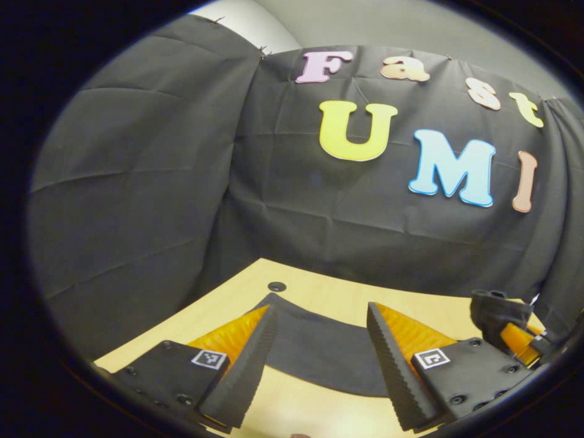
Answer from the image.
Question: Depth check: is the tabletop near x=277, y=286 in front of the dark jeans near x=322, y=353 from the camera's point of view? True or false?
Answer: False.

